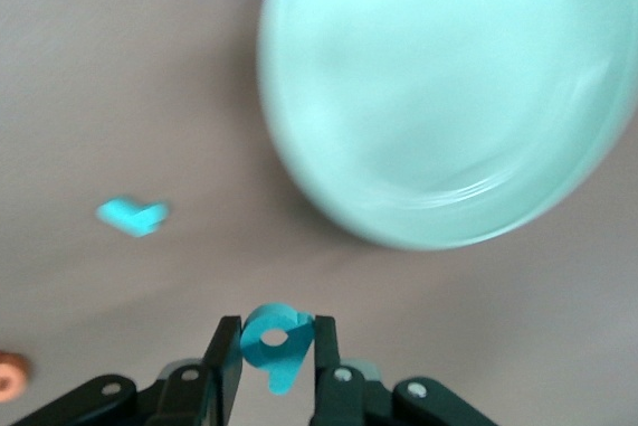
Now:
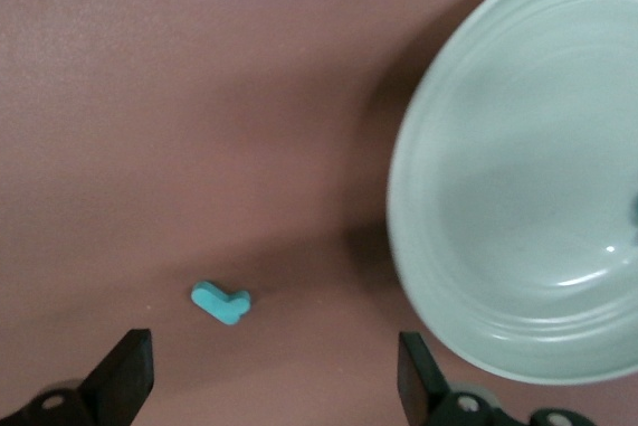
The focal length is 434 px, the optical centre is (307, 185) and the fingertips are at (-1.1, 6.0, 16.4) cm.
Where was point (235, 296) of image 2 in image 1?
[151, 205]
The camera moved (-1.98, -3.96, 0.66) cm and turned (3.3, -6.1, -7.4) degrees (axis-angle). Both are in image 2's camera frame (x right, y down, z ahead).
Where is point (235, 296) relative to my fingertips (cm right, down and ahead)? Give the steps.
Same point in image 1: (151, 205)
Lens distortion: small
With the camera's turn undone = (151, 205) rotated by (-3.3, 6.1, 7.4) degrees = (198, 212)
Parallax in y = 212 − 296 = -84 px
Pixels from centre = 212 − 185 = 27 px
Depth = (focal length × move down − pixels from centre × move ahead) / parallax = (434 × (-3.96) − 27 × 0.66) / (-84) = (-1718.64 − 17.82) / (-84) = -1736.46 / (-84) = 20.7 cm
Right of the camera = (x − centre x) × depth / focal length = (235 − 307) × 20.7 / 434 = -3.4 cm
Down from the camera = (y − centre y) × depth / focal length = (296 − 185) × 20.7 / 434 = 5.3 cm
From the fingertips = (right, down, depth) − fingertips = (-3.4, 5.3, 20.7) − (-1.1, 6.0, 16.4) = (-2.3, -0.7, 4.3) cm
Between the fingers? no
